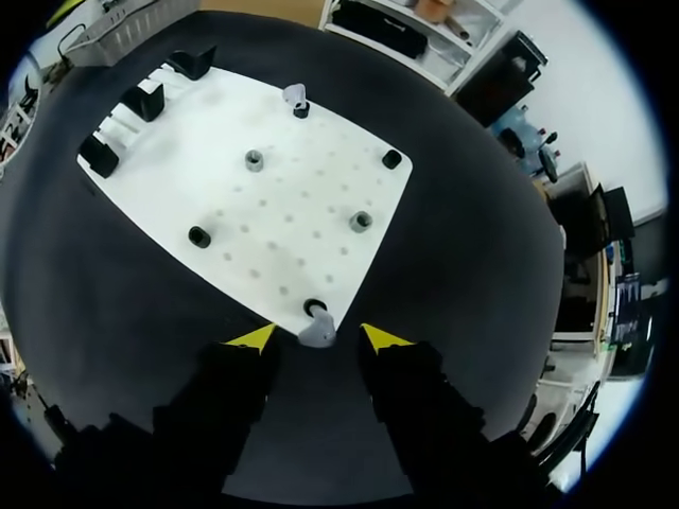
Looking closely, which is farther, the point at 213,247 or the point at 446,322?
the point at 446,322

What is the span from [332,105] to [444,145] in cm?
12.1

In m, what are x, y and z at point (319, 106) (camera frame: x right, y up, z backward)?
(-0.006, 0.118, -0.162)

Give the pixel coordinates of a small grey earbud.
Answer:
(315, 331)

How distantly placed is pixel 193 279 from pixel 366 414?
154mm

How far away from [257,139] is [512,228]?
28.6cm

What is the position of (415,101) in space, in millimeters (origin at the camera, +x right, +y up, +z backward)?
(101, 166, -202)

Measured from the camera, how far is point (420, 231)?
165mm

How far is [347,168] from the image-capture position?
0.155m

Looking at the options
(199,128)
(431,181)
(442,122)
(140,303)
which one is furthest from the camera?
(442,122)

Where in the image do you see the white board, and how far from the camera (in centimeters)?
(264, 212), 13.7 centimeters

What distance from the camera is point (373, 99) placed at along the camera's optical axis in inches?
7.35

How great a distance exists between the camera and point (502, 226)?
19.5 centimetres

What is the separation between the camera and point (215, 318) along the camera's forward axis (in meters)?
0.123

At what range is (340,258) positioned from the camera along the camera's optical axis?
142mm

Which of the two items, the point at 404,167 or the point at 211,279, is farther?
the point at 404,167

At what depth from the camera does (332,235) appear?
143 mm

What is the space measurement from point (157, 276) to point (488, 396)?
32.5 centimetres

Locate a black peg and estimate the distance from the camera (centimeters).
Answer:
(315, 309), 11.6 centimeters

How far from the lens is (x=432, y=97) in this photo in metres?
0.213
